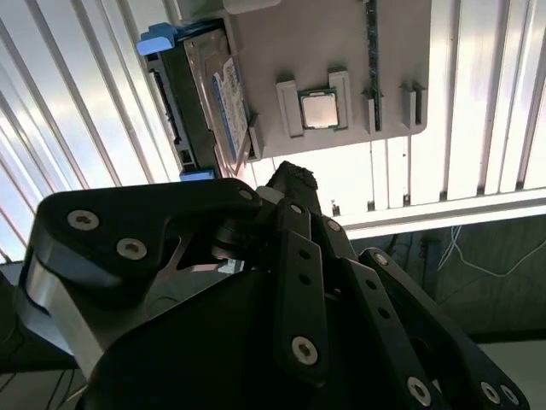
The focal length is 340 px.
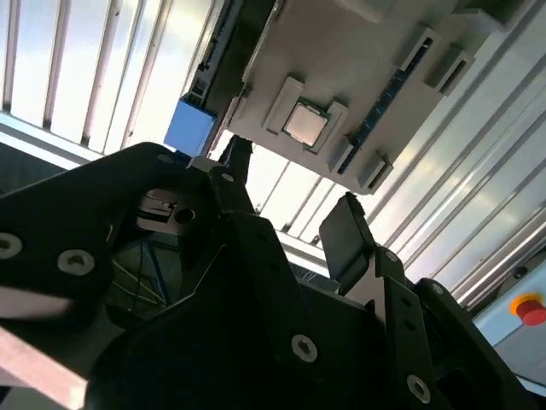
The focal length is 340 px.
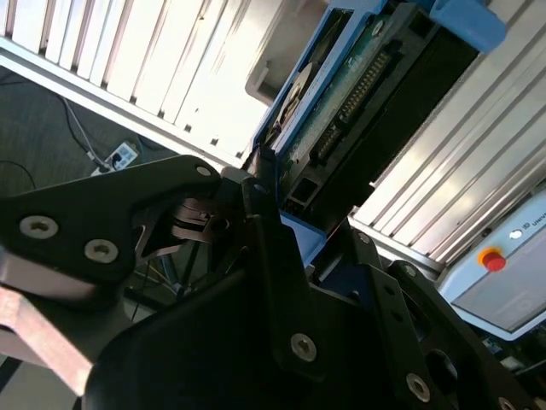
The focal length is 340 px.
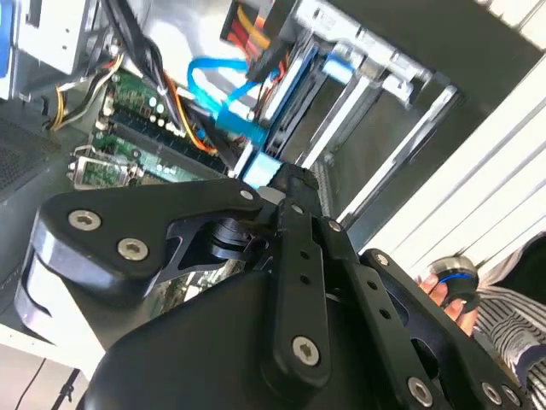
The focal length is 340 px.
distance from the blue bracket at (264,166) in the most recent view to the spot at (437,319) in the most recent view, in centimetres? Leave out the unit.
15.2

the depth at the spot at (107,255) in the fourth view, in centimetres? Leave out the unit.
6.9

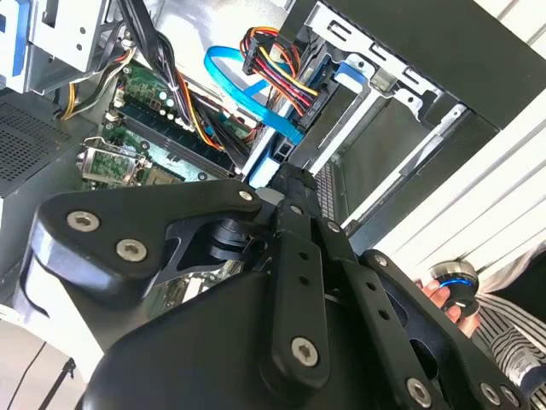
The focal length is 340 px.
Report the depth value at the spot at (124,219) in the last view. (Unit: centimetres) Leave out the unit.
8.1

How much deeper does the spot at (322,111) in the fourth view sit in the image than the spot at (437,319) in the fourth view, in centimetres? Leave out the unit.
11.0

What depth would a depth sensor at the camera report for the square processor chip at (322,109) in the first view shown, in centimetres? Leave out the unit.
31.5

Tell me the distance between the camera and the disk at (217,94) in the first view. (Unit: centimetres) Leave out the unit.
21.1

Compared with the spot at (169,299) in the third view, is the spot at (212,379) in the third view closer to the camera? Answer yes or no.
Yes.

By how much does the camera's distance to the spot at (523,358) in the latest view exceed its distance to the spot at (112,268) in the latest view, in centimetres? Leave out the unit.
54.7

